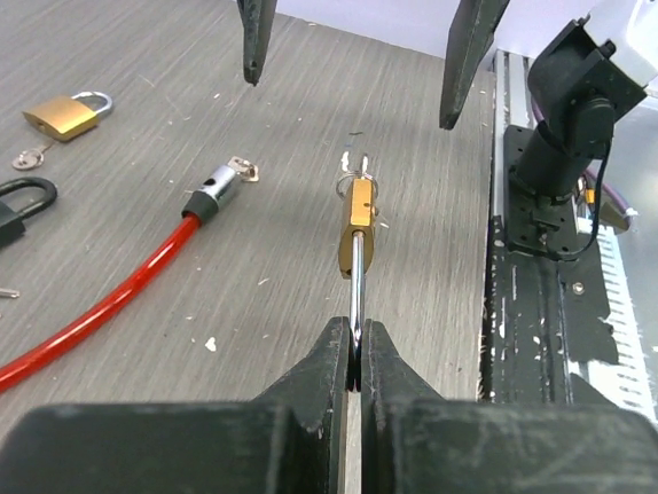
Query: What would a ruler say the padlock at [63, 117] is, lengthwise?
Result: That's around 7.3 centimetres.
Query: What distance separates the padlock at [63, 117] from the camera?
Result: Its depth is about 40.3 centimetres.
